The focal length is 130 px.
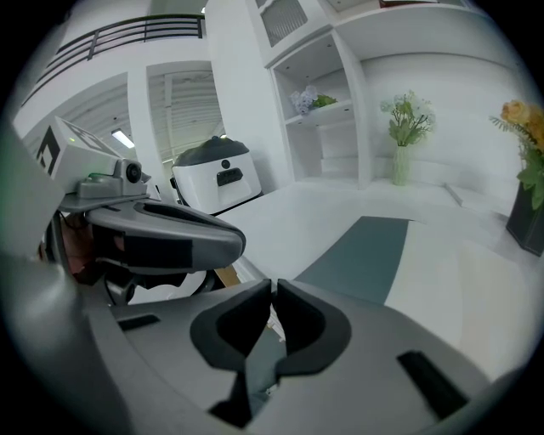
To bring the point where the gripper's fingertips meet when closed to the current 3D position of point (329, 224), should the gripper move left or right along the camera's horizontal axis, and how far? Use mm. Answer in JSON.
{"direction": "right", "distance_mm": 113}

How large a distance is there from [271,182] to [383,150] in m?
0.833

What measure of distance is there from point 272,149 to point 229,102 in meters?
0.799

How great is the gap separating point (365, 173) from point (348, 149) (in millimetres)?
253

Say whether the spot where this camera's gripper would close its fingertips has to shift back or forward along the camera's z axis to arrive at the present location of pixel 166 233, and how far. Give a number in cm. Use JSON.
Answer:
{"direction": "back", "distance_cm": 5.0}

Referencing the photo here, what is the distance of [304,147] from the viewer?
52.5 centimetres

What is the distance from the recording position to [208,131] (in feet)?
13.340

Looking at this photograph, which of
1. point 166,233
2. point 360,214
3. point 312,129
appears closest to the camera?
point 166,233

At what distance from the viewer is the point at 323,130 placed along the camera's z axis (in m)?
0.550

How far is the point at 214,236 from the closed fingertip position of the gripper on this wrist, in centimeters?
6.0

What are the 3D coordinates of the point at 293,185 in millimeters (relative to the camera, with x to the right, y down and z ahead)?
(82, -132, 530)

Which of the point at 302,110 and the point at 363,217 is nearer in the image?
the point at 363,217

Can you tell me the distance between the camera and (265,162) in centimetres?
102.6

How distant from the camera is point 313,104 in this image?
320mm

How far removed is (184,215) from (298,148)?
532 mm

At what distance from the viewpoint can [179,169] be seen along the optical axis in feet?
2.081

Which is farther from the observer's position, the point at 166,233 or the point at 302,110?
the point at 302,110

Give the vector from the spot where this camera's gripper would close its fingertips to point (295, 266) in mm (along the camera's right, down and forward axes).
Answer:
(36, 15, 62)

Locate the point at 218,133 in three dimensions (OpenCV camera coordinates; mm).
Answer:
(-2308, -3409, 4483)

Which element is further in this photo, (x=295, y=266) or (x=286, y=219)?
(x=286, y=219)

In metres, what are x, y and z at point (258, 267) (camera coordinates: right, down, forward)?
(-0.023, 0.074, 0.180)

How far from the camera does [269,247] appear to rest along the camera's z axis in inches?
8.48

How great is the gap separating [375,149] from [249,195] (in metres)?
0.730

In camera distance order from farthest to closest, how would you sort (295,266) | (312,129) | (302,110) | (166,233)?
(312,129)
(302,110)
(295,266)
(166,233)

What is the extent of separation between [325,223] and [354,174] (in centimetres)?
40.7

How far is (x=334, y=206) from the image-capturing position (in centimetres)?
29.5

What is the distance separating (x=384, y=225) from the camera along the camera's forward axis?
18.2cm
